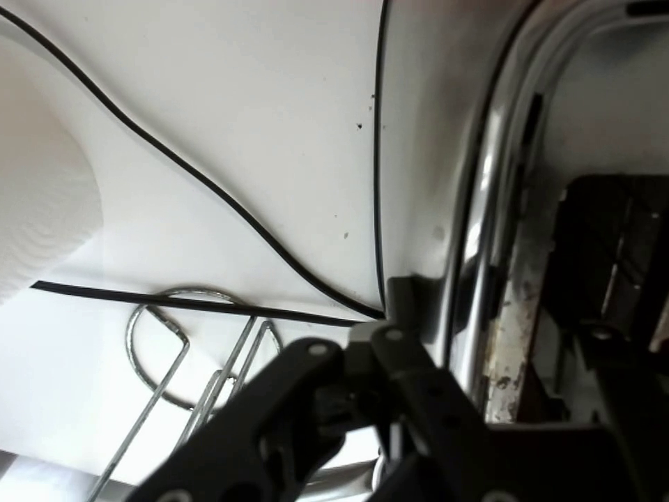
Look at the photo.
1. whats closer to the camera point column 395, row 352 or point column 312, row 104
point column 395, row 352
2. please estimate depth for point column 457, row 317
14.6 centimeters
3. Camera-to-point column 442, row 340 range?
15.2 centimeters
4. Has point column 25, row 246 got more than 10 centimeters of space between it and the camera? Answer yes or no.
yes
5. What is the depth value of point column 8, row 155?
30.5 centimeters
6. Can you estimate how far point column 25, row 246 is from point column 395, row 352?
26.2 centimeters
